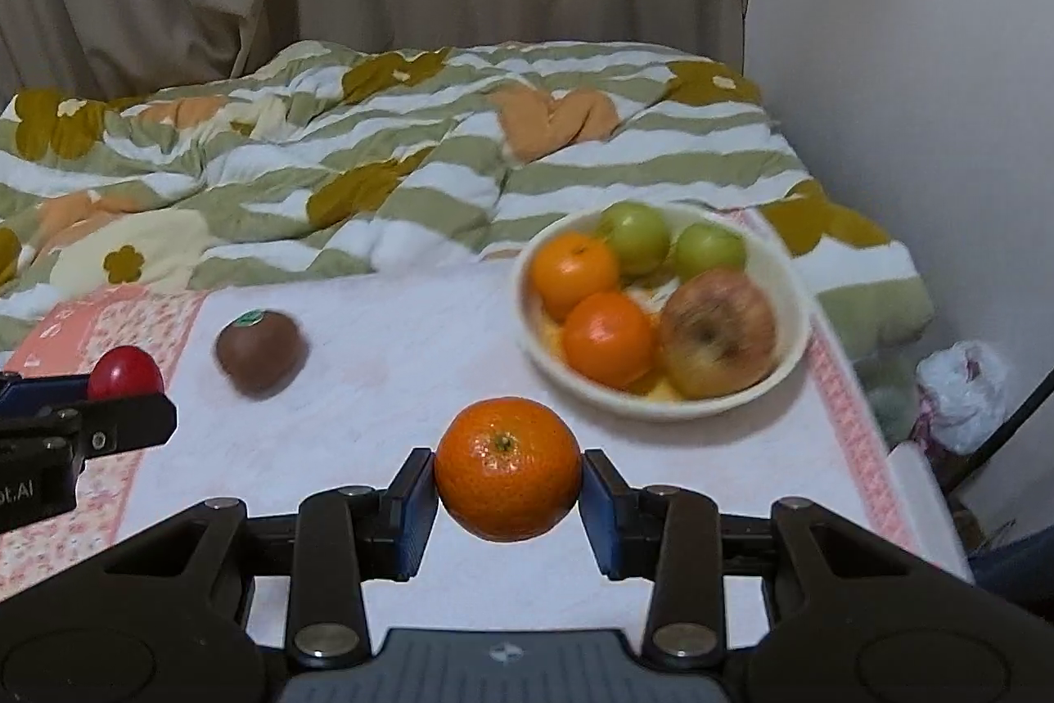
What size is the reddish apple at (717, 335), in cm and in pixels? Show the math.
Physical size ≈ 7.1 cm
Edge pixels: (712, 270), (722, 396)
Apparent size = √((722 - 712)² + (396 - 270)²) = 126 px
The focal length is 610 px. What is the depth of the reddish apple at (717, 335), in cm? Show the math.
Depth = focal length × physical size / apparent size = 610 × 7.1 / 126 = 34.4 cm
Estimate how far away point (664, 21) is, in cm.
142.1
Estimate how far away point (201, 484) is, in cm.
34.1
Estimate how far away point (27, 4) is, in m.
1.07
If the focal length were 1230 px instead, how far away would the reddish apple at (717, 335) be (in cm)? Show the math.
Depth = focal length × physical size / apparent size = 1230 × 7.1 / 126 = 69.3 cm
